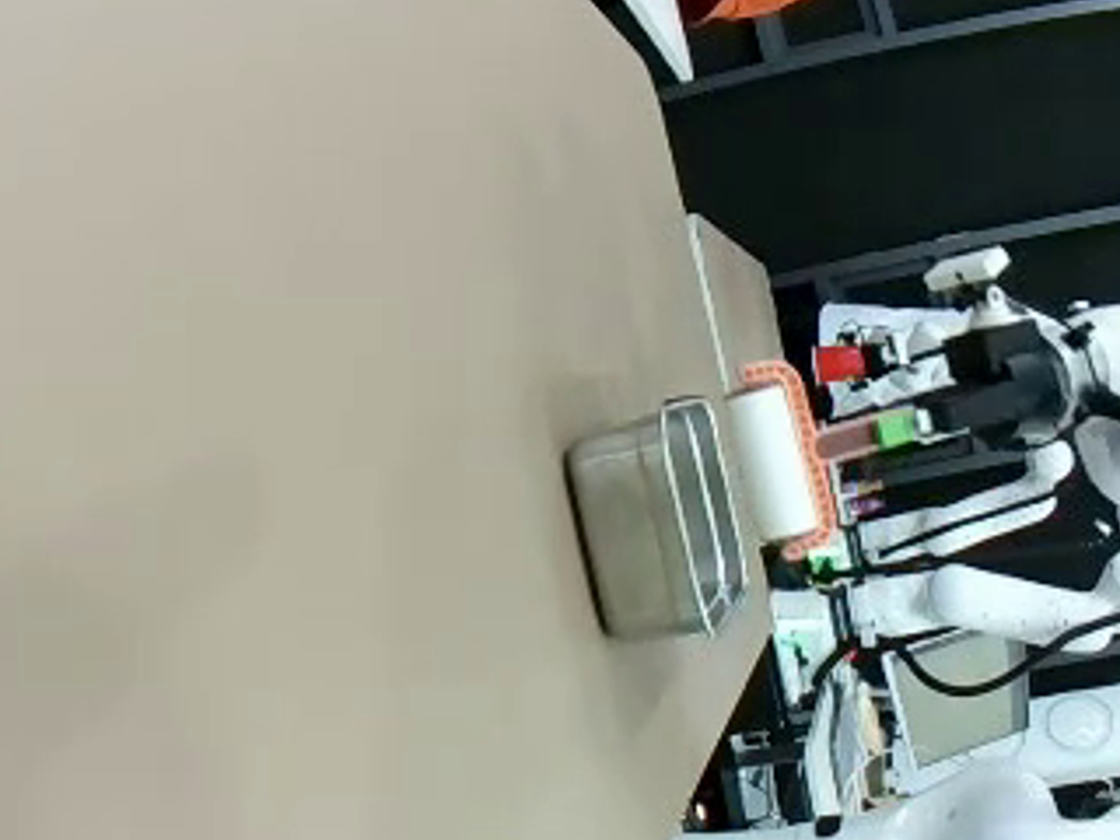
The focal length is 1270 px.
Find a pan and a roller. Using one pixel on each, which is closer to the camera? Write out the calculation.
Pan: pixel (663, 519), depth ≈ 62.7 cm
Roller: pixel (768, 467), depth ≈ 83.5 cm
Depths: 62.7 < 83.5
Answer: pan
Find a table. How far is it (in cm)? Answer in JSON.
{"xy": [43, 435], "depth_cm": 25.9}
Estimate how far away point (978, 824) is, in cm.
108.9
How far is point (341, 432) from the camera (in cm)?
40.6
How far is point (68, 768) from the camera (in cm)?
24.7
